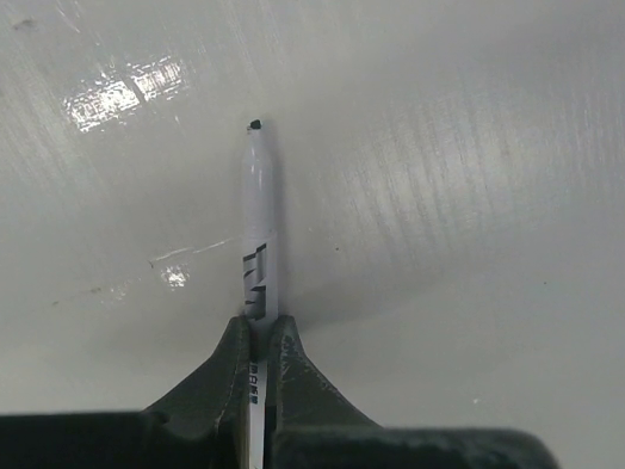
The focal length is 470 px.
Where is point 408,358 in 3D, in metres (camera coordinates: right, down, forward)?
(0.032, 0.042, 0.157)

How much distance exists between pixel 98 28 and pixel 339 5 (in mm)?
58

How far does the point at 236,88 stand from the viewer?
11.7cm

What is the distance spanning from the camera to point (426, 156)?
0.417ft

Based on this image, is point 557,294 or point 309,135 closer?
point 309,135

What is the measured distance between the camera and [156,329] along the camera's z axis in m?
0.147

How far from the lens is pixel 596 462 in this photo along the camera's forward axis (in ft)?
0.603

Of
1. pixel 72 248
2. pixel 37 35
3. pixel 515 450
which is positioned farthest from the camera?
pixel 72 248

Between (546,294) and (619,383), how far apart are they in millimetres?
52

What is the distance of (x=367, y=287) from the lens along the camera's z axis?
14.4cm

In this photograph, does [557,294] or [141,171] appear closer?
[141,171]

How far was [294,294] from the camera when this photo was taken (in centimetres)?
14.3

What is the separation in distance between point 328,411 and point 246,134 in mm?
74

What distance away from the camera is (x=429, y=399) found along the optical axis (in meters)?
0.165

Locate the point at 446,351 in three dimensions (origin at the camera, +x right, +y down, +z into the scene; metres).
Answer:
(0.045, 0.039, 0.156)

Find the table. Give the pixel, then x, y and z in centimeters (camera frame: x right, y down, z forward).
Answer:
[476,136], at (4.3, -2.6, 12.5)

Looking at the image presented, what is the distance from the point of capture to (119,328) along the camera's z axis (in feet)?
0.479

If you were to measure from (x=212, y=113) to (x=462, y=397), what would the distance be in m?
0.128
